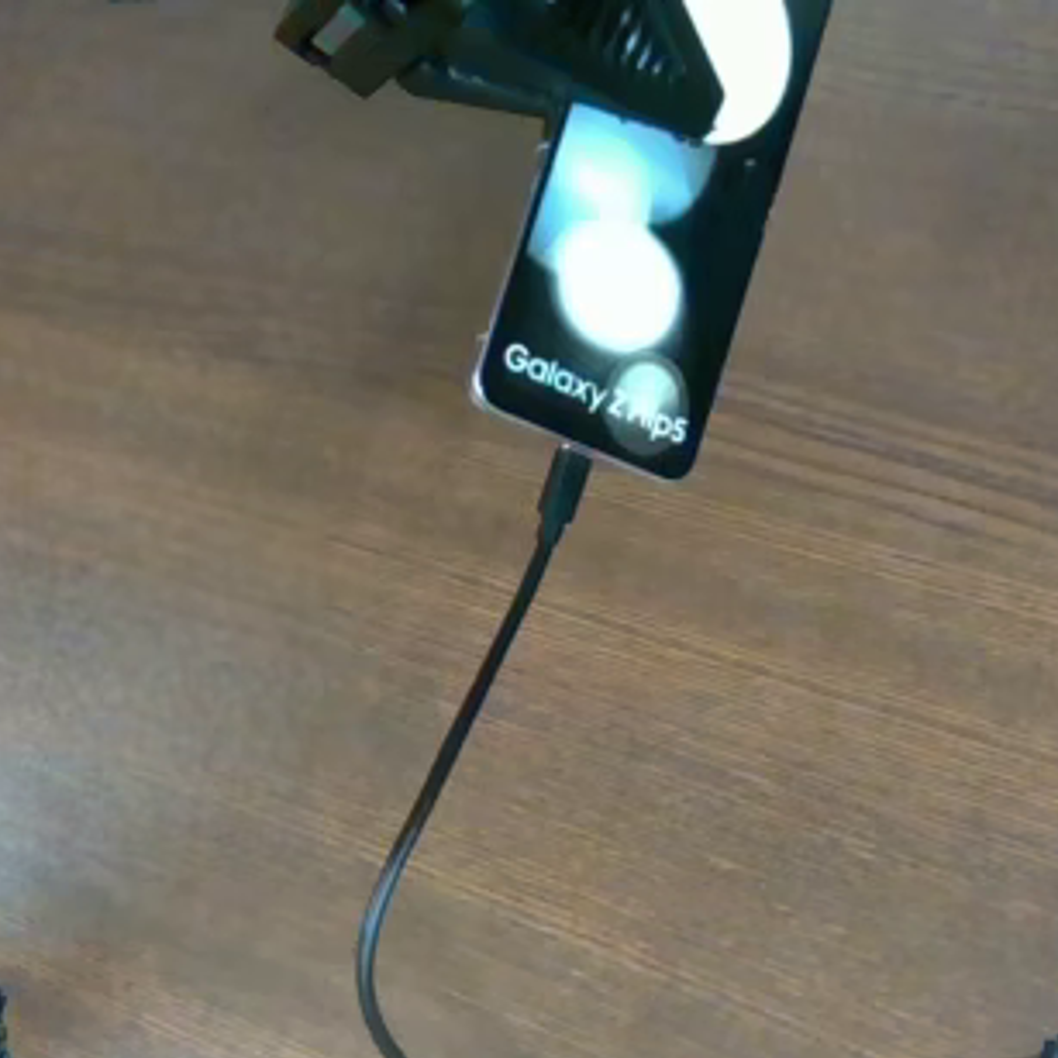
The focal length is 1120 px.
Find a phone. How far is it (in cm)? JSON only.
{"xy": [608, 332], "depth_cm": 30.5}
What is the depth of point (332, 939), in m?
0.370
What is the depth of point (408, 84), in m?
0.290
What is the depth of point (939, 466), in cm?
38.8
